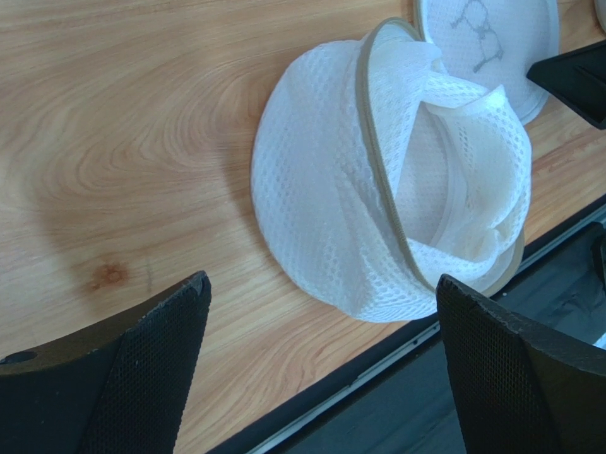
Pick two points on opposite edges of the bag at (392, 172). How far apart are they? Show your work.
Physical span ≈ 16.0 cm
Edges: (257, 217), (523, 129)
Apparent span = √((523 − 257)² + (217 − 129)²) = 280 px
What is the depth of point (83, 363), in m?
0.072
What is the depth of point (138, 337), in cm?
9.2
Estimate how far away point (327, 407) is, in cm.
27.3
